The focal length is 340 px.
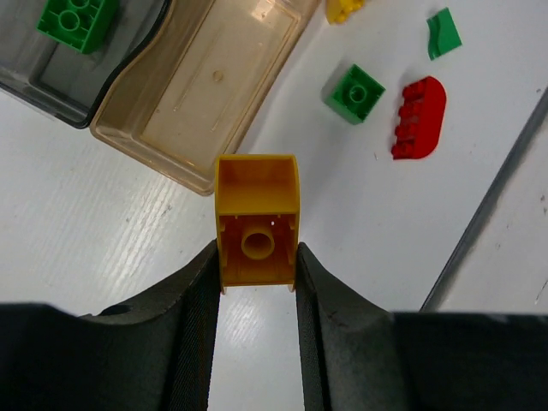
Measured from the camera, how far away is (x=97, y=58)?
9.64 inches

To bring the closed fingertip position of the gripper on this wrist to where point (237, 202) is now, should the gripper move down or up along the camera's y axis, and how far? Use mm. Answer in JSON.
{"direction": "up", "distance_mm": 20}

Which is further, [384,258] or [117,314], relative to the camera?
[384,258]

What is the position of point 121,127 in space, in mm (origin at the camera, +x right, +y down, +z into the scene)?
(-105, -56, 231)

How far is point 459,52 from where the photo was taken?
0.282m

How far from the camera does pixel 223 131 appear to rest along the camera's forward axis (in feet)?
0.867

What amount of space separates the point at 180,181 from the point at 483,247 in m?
0.274

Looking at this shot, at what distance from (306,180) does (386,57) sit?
0.395ft

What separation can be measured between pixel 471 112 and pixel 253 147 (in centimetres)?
19.3

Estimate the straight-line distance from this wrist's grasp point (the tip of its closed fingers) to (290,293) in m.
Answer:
0.152

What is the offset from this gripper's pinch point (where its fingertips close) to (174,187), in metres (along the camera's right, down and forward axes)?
(-0.072, -0.033, 0.116)

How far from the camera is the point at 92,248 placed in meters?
0.262

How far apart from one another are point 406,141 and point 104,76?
0.238 metres

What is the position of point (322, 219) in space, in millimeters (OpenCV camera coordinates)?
(42, 10, 284)

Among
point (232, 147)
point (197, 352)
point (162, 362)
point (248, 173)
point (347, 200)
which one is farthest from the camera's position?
point (347, 200)

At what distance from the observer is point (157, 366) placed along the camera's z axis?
0.064 m

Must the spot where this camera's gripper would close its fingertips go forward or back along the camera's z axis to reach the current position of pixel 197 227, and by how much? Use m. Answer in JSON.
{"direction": "forward", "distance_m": 0.122}

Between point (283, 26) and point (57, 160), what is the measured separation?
0.662 feet

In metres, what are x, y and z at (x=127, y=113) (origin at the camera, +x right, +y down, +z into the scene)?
(-0.101, -0.065, 0.230)

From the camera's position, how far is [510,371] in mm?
30

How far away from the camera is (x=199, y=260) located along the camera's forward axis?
0.383 feet

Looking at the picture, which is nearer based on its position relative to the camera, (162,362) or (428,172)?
(162,362)

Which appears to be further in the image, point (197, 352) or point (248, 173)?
point (248, 173)

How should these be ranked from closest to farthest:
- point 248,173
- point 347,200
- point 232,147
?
point 248,173, point 232,147, point 347,200

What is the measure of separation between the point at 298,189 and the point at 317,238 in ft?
0.521

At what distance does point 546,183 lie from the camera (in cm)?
30.4

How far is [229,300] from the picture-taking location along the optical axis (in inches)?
11.11
